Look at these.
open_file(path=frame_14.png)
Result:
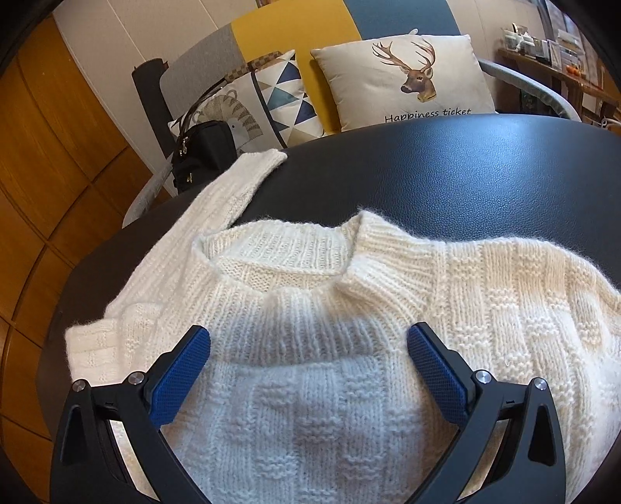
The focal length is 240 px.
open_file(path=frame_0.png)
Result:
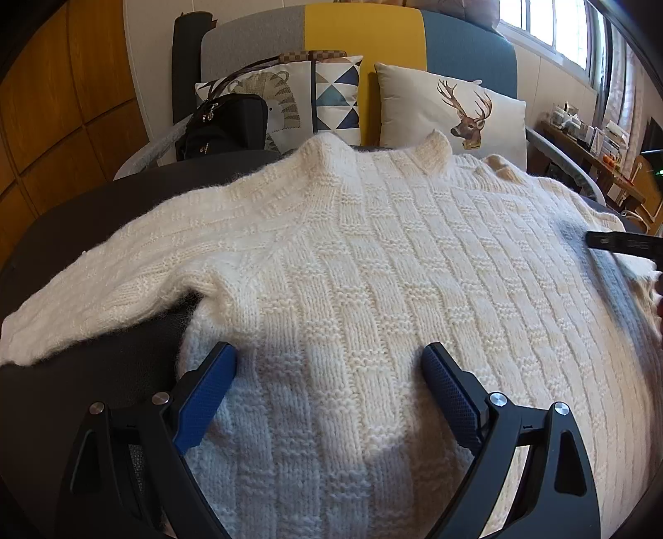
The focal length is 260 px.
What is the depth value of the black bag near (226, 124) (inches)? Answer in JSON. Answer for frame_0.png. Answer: {"result_in": 20.6}
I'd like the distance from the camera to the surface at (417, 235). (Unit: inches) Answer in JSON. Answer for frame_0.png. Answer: {"result_in": 5.8}
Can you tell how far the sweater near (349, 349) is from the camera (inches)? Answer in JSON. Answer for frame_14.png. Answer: {"result_in": 4.3}
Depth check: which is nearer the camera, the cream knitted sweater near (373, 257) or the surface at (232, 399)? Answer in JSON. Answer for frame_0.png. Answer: {"result": "surface at (232, 399)"}
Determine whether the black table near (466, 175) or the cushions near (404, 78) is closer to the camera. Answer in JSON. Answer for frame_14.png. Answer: {"result": "black table"}
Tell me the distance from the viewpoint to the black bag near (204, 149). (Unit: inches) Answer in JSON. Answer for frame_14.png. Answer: {"result_in": 22.3}
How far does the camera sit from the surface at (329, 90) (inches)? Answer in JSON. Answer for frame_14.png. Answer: {"result_in": 24.2}
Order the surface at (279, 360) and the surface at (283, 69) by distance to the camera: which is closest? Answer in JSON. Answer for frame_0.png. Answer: {"result": "surface at (279, 360)"}
